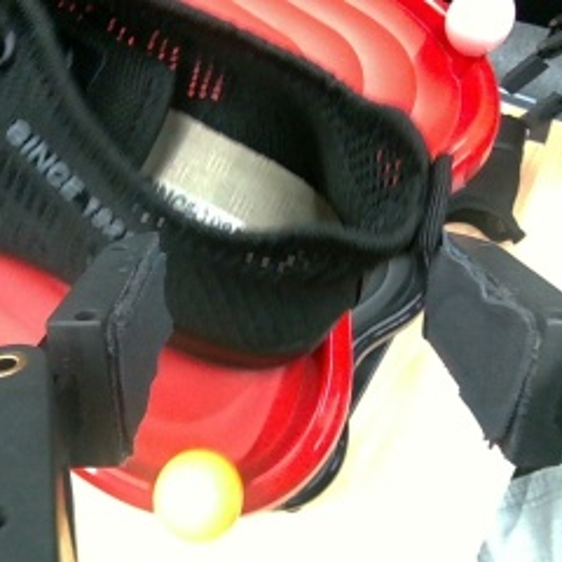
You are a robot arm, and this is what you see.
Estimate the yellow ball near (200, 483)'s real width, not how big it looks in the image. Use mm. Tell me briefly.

The breadth of the yellow ball near (200, 483) is about 29 mm.

